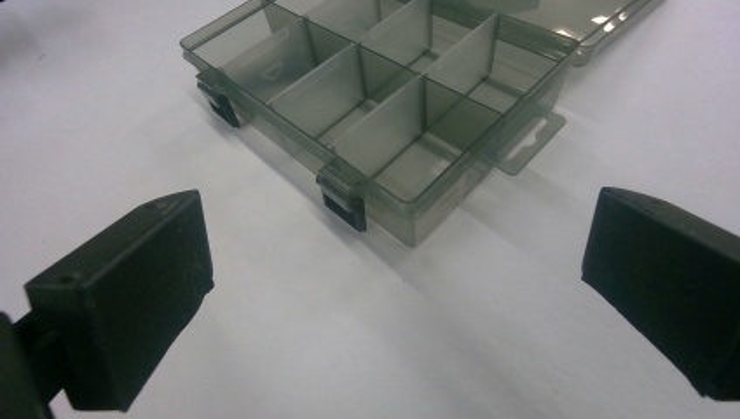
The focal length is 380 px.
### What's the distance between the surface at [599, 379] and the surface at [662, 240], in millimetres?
Approximately 98 millimetres

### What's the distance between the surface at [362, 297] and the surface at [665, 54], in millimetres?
Approximately 237 millimetres

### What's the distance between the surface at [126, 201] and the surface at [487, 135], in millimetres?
Approximately 206 millimetres

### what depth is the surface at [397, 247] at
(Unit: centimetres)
Approximately 18.5 centimetres

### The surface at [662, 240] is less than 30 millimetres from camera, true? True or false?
False

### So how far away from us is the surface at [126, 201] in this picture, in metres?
Approximately 0.224 metres

